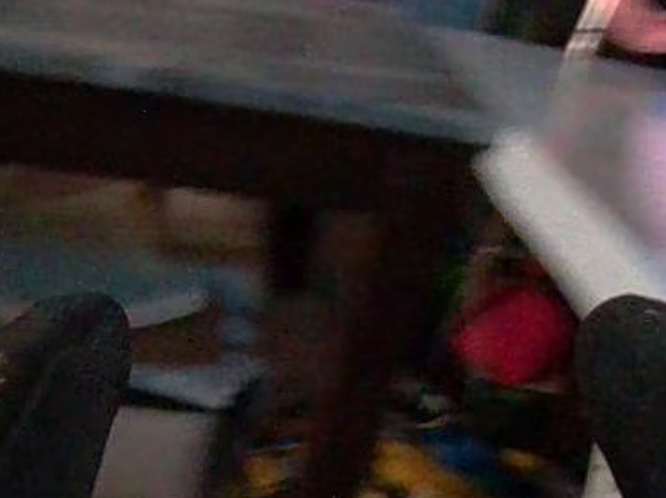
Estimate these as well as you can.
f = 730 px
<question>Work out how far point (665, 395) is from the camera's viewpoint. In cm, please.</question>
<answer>approximately 7.9 centimeters</answer>
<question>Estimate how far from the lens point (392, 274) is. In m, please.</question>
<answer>approximately 0.598 meters</answer>
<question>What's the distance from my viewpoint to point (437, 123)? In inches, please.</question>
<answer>approximately 20.5 inches</answer>
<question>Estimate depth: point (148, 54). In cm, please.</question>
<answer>approximately 52.2 centimeters</answer>
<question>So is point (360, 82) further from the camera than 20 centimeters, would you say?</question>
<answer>yes</answer>
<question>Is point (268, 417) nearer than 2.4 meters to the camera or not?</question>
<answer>yes</answer>
